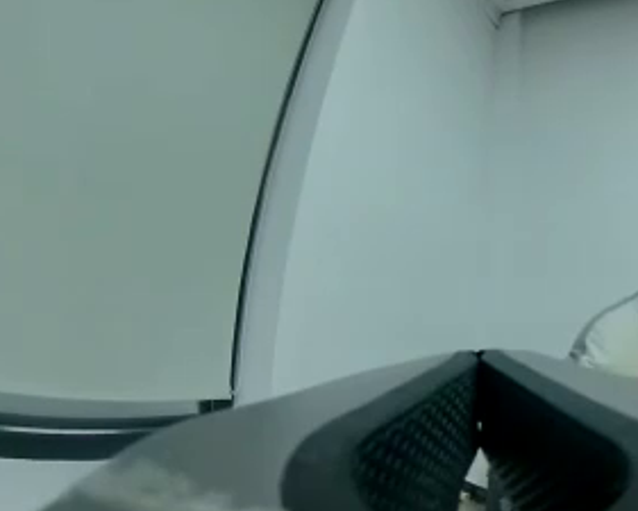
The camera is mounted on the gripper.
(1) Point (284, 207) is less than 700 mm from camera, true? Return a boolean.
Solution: false
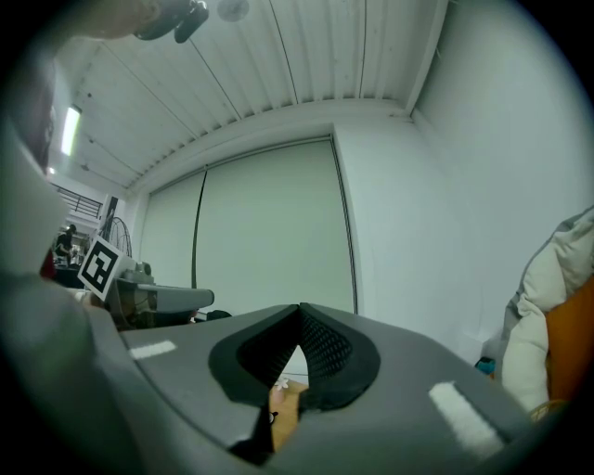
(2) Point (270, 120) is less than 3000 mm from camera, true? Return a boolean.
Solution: true
